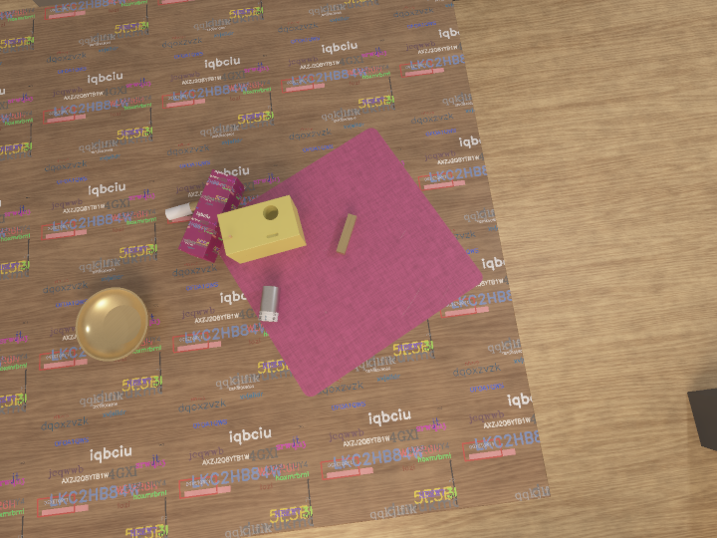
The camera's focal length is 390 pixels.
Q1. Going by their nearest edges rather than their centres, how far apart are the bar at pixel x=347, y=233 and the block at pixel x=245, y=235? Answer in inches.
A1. 2.3

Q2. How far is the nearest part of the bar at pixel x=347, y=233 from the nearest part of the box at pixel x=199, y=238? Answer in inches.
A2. 8.1

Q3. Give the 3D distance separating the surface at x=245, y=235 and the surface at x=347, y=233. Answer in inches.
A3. 7.1

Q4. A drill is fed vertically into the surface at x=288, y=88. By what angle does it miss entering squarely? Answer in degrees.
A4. 0

